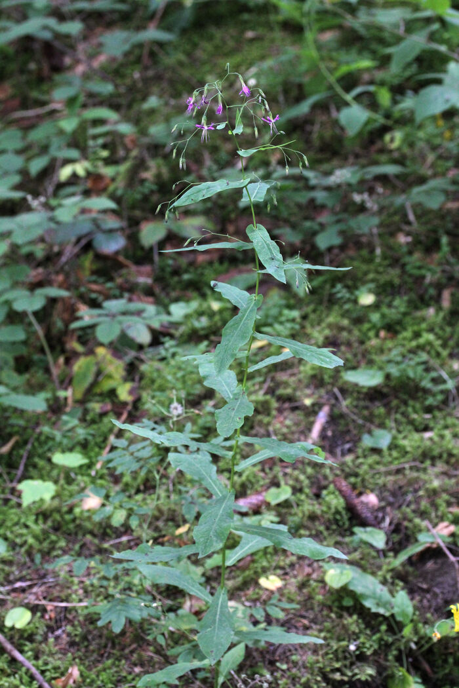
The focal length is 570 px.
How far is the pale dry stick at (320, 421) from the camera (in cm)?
275.2
